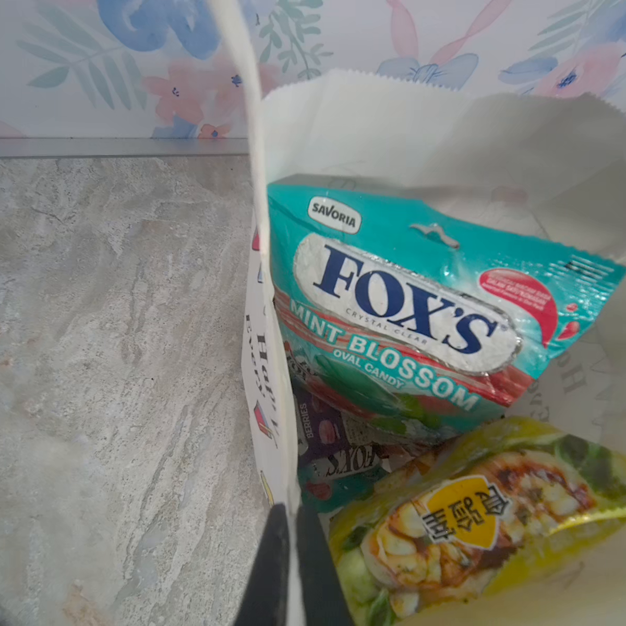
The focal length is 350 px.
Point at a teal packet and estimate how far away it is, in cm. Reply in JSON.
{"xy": [429, 309], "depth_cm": 14.5}
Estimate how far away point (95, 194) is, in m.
0.365
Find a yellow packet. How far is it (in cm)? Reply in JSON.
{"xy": [491, 509], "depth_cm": 13.3}
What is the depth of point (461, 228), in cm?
13.7
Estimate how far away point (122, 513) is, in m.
0.293
